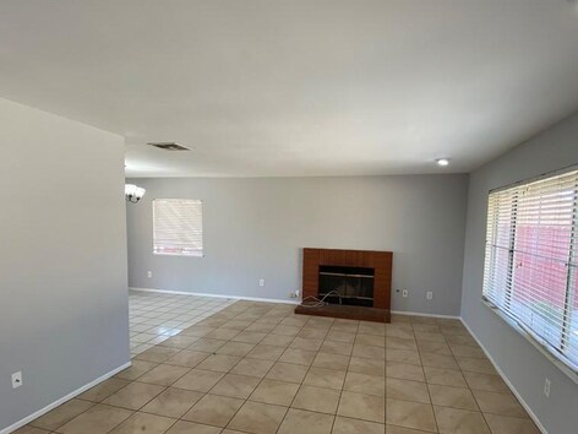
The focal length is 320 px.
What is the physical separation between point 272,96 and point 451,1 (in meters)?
1.10

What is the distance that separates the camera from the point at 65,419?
7.65 ft

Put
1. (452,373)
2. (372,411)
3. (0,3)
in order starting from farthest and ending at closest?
1. (452,373)
2. (372,411)
3. (0,3)

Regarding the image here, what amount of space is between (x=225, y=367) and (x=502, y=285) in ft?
10.0

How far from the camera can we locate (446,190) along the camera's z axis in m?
4.83

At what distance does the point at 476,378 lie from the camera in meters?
2.88

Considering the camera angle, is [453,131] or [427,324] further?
[427,324]

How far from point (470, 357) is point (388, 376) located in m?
1.17

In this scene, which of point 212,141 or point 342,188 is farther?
point 342,188

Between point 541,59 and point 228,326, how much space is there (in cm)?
426

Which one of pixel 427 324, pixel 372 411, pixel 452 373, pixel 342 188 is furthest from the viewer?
pixel 342 188

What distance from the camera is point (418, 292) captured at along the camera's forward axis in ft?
16.2

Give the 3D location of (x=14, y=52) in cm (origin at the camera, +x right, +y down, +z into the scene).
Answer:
(-128, -76, 164)

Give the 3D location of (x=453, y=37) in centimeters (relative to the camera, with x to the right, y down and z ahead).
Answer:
(67, -72, 133)

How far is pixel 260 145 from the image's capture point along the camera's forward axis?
10.9 feet

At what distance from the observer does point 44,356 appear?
2436 millimetres

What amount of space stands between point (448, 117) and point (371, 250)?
3.15 meters

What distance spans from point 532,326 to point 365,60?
253 cm

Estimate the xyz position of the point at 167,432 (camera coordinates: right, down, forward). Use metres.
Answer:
(-0.86, 1.54, 2.17)

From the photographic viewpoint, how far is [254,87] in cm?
190

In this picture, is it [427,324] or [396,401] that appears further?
[427,324]

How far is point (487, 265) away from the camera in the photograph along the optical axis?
3.69m

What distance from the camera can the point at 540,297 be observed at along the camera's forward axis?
7.81 feet
